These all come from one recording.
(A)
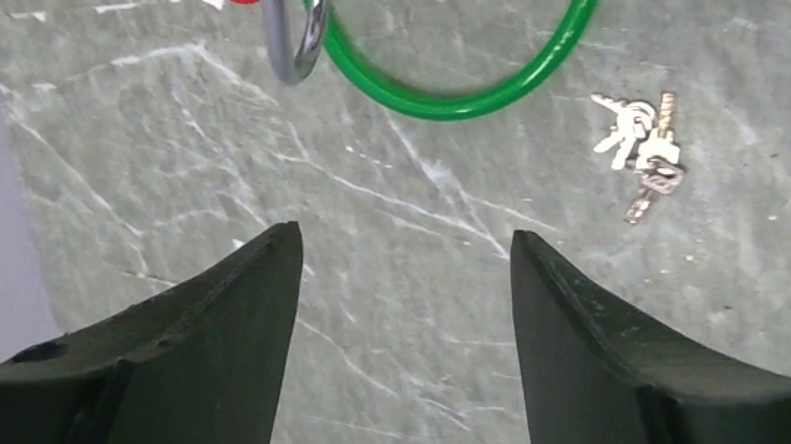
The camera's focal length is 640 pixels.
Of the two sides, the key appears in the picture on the right.
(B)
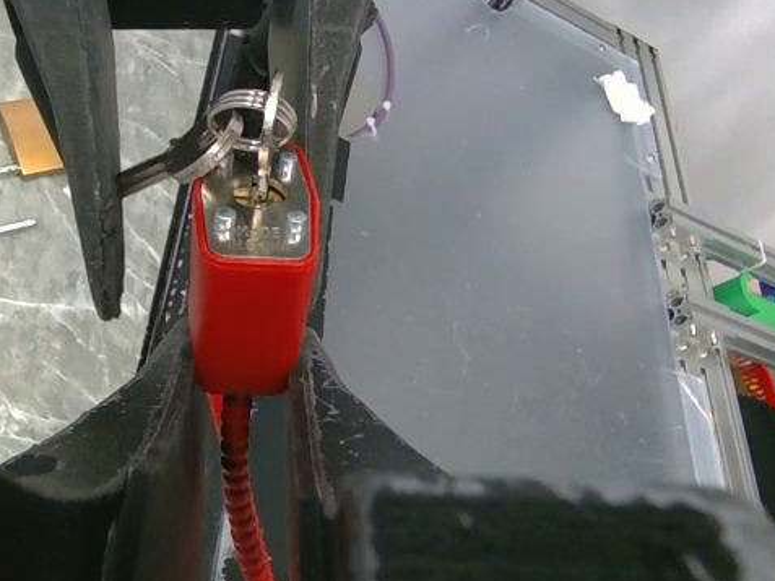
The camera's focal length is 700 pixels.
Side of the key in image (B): left.
